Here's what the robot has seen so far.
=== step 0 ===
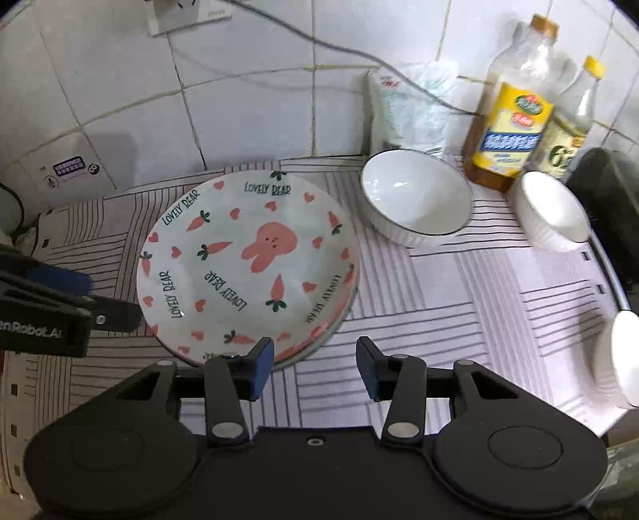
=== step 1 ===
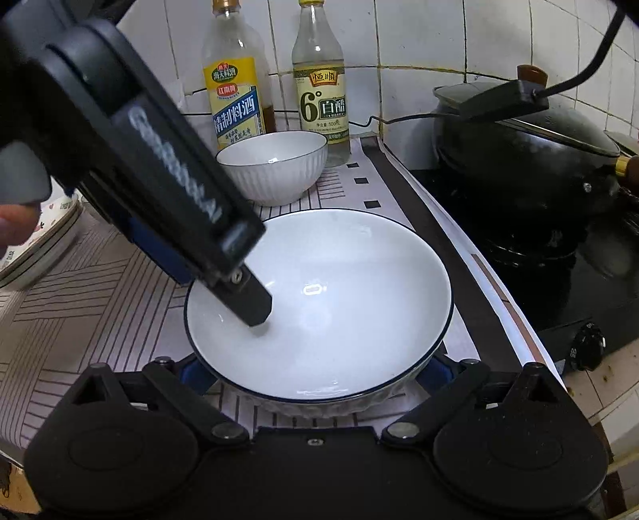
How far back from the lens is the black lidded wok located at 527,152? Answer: Approx. 9.2 inches.
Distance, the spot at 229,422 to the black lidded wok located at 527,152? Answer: Approx. 13.8 inches.
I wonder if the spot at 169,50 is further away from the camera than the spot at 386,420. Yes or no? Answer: Yes.
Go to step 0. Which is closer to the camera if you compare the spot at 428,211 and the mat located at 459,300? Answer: The mat located at 459,300.
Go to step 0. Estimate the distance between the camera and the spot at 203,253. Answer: Approx. 11.5 inches.
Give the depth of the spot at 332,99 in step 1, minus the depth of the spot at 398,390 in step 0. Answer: 9.9 inches.
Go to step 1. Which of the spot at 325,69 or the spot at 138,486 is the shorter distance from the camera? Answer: The spot at 138,486.
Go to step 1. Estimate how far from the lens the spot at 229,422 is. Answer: Approx. 2.4 inches.
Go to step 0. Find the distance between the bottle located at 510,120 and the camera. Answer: Approx. 10.8 inches.
